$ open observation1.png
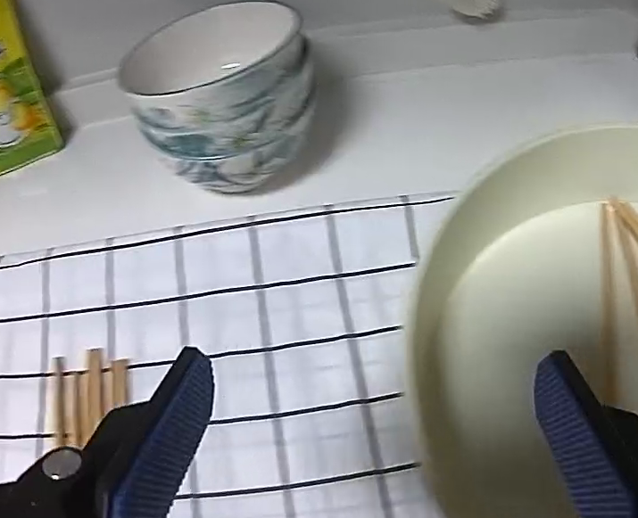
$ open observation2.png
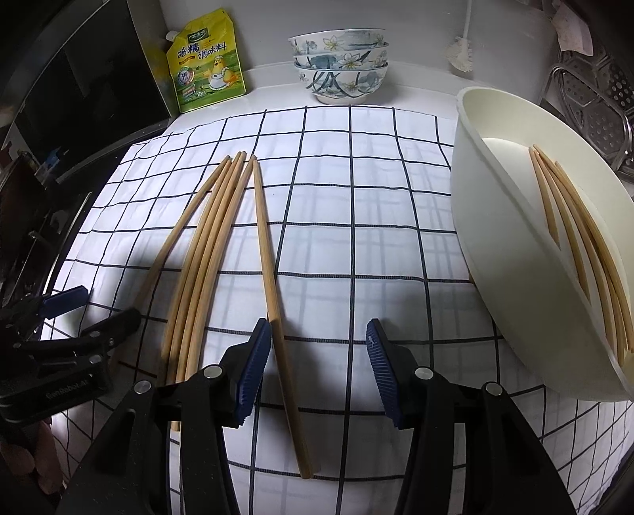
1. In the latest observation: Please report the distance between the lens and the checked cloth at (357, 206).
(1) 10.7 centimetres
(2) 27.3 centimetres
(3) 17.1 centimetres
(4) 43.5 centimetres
3
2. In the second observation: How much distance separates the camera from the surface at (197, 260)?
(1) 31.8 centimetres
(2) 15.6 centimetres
2
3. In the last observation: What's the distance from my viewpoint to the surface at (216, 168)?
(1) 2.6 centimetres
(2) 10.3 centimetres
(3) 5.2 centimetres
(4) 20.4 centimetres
4
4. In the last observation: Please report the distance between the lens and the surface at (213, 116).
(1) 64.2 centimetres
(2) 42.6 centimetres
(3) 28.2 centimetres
3
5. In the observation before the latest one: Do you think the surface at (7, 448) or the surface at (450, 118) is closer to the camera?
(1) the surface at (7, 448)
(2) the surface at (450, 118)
1
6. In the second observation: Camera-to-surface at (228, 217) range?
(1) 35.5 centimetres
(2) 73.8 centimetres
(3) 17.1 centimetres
3
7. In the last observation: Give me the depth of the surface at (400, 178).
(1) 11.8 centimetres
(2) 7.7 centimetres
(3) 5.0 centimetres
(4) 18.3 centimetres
4
